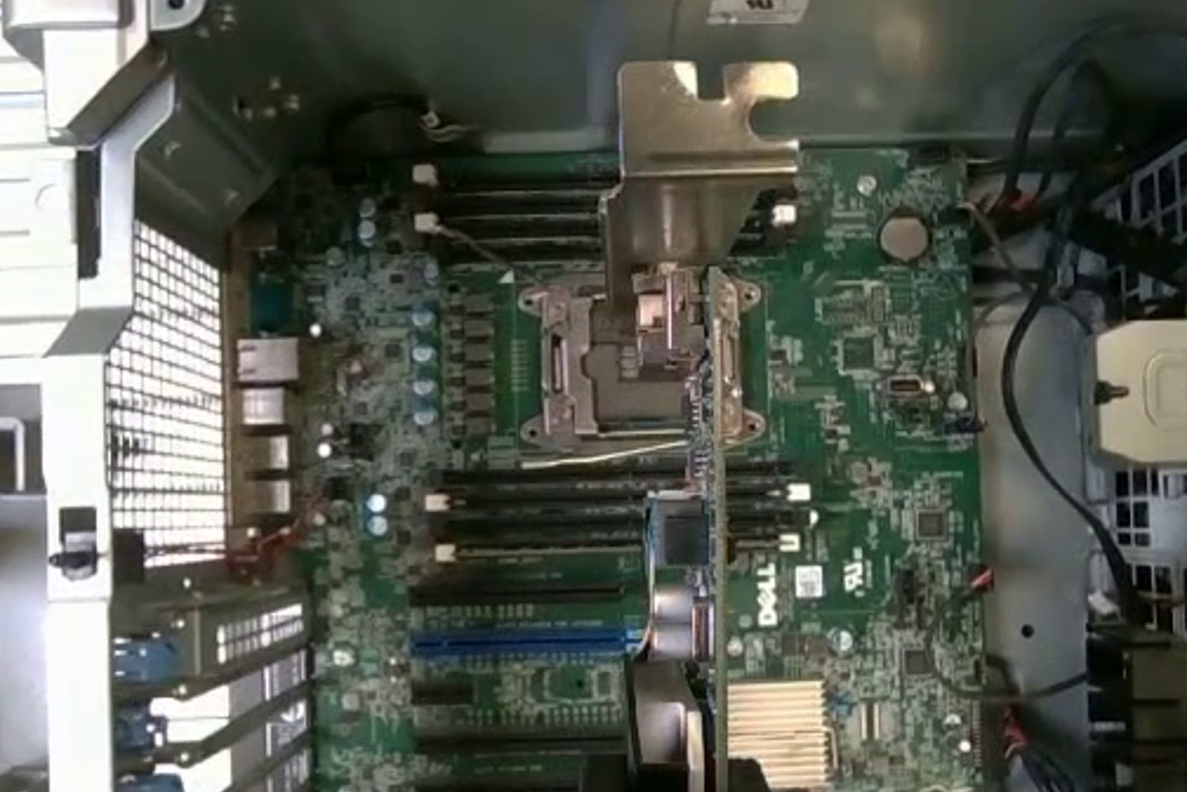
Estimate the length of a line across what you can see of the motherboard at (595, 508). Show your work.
True span ≈ 28.0 cm
Endpoints: (308, 517), (976, 498)
Span in the image = √((976 - 308)² + (517 - 498)²) = 668 px
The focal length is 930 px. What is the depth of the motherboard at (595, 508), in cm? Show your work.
Depth = focal length · true span / span in the image = 930 · 28.0 / 668 = 39.0 cm
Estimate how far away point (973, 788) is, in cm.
39.2
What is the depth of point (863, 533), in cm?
39.4
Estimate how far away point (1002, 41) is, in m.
0.307
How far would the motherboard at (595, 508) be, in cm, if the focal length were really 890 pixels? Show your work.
Depth = focal length · true span / span in the image = 890 · 28.0 / 668 = 37.3 cm
